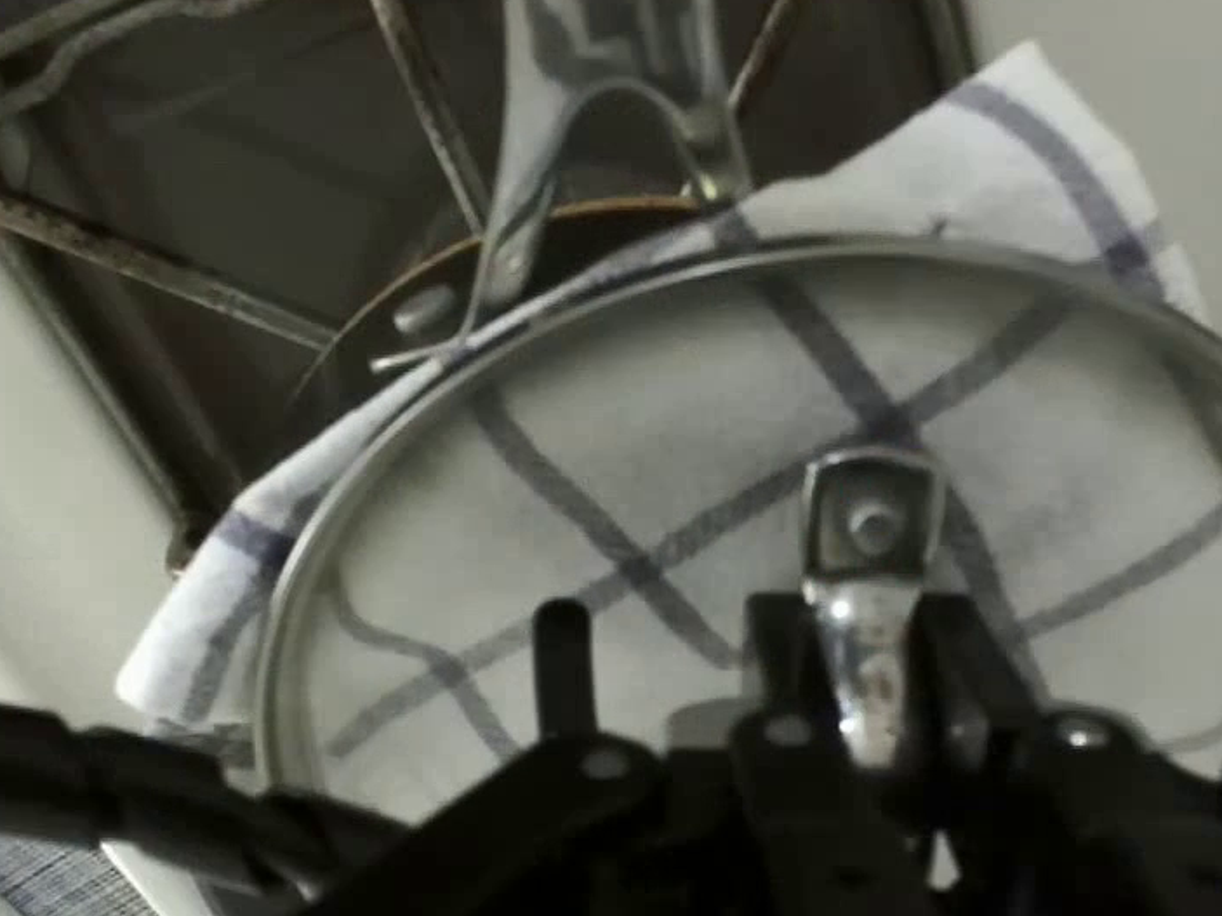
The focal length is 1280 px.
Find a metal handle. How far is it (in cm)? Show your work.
Position in the image: (875, 491)
Endpoints: (803, 596), (913, 614)
Size in the image = sqrt((913 - 803)^2 + (614 - 596)^2) = 111 px
Real size: about 1.4 cm
Depth = focal length * real size / size in the image = 1280 * 1.4 / 111 = 16.1 cm
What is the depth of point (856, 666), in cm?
15.5
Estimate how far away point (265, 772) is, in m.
0.19
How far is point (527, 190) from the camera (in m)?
0.16
